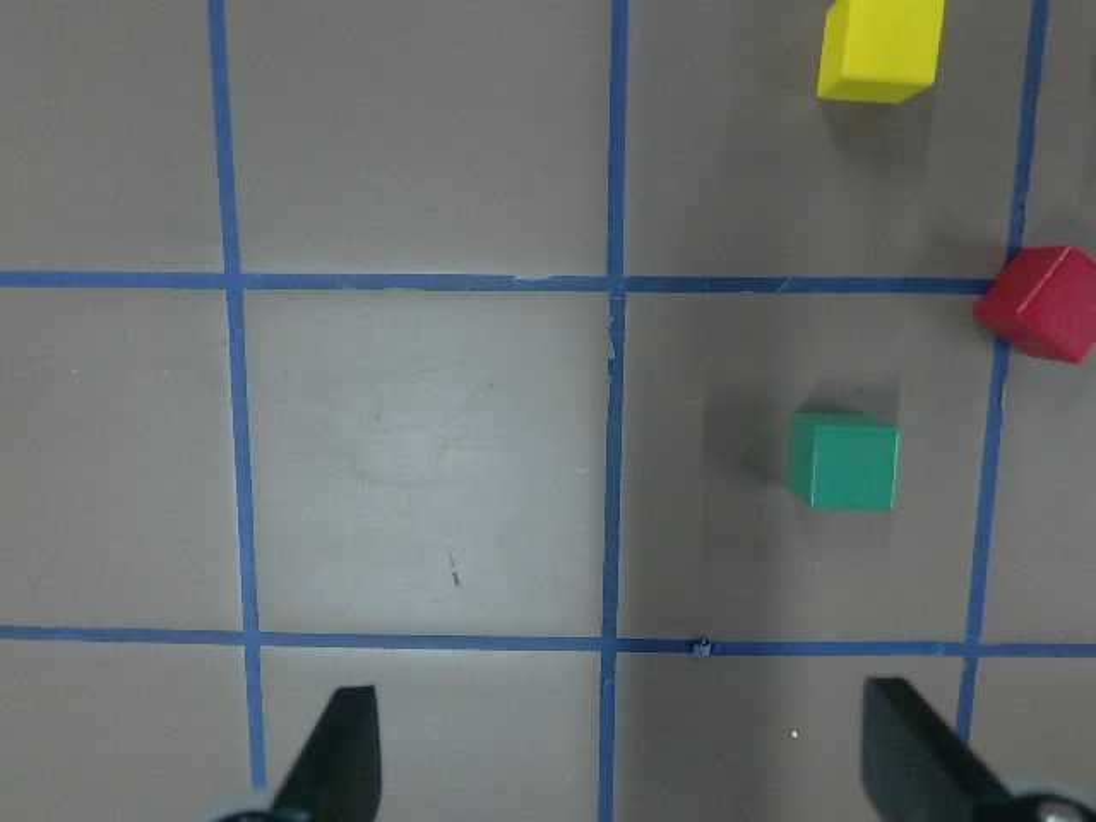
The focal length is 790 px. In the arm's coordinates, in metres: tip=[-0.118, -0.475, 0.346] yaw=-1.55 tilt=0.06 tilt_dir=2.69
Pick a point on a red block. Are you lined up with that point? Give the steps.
Red block: at (1040, 303)
Where the gripper would land: (587, 415)
Error right in the picture ≈ 0.252 m
Error up in the picture ≈ 0.070 m
Picture right, in the arm's axes = (cos(yaw), sin(yaw)) = (cos(-1.55), sin(-1.55)) = (0.021, -1.000)
Picture up, in the arm's axes = (-sin(yaw), cos(yaw)) = (1.000, 0.021)
Move = error right × picture right + error up × picture up = 0.252 × (0.021, -1.000) + 0.070 × (1.000, 0.021) = (0.075, -0.251) m
Target = tip + move = (-0.118, -0.475) + (0.075, -0.251) = (-0.043, -0.726) m
Length of the move = √(0.075² + (-0.251)²) = 0.262 m
Lined up (within 0.02 m)? 0.262 ≥ 0.02, so no
